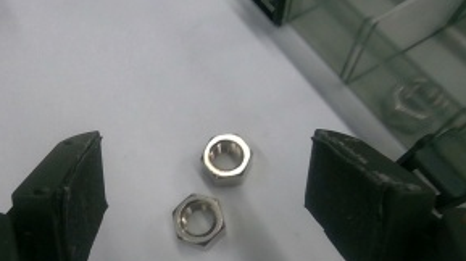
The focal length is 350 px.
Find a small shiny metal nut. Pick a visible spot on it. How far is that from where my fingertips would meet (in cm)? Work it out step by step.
Where the fingertips would meet: pixel (209, 186), depth ≈ 11.2 cm
Small shiny metal nut: pixel (226, 144), depth ≈ 16.1 cm
Forward = object depth − fingertip depth = 16.1 − 11.2 = 4.9 cm
Right of the fingertips ≈ 1.2 cm
Down from the fingertips ≈ -1.6 cm
Total distance = √(forward² + right² + down²) = √(4.9² + 1.2² + (-1.6)²) = 5.3 cm
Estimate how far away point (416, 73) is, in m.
0.125
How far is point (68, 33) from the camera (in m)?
0.211
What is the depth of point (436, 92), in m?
0.121
